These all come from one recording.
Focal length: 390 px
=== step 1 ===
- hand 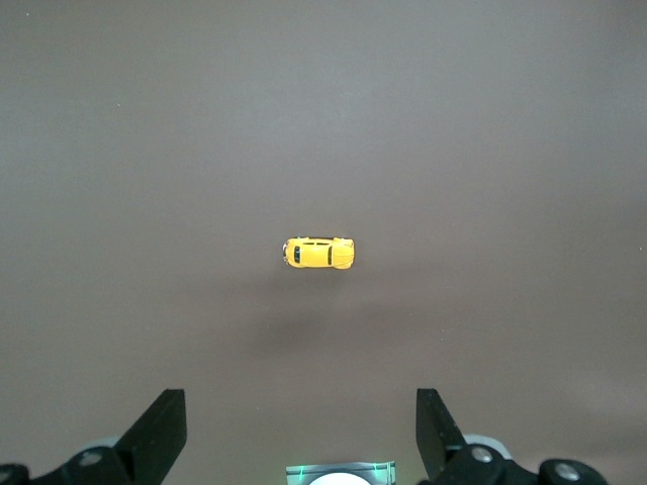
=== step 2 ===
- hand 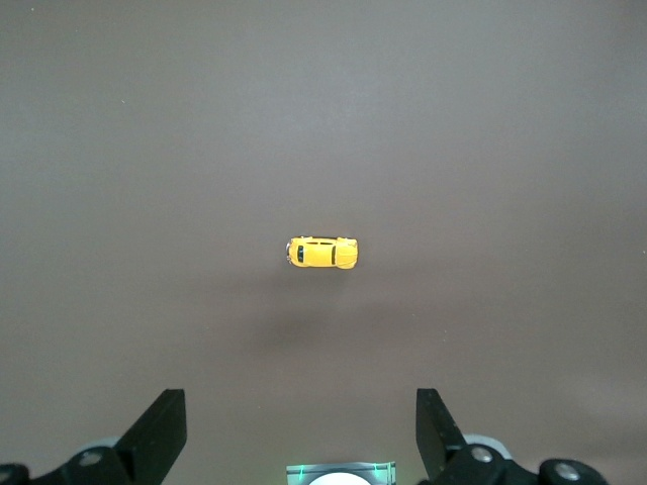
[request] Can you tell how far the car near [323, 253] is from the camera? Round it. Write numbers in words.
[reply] fifty-nine centimetres
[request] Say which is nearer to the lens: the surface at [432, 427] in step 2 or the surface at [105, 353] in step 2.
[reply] the surface at [432, 427] in step 2
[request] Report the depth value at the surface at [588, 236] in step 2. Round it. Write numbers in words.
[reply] sixty-two centimetres
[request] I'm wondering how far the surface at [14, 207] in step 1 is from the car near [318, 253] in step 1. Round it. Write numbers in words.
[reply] forty-nine centimetres
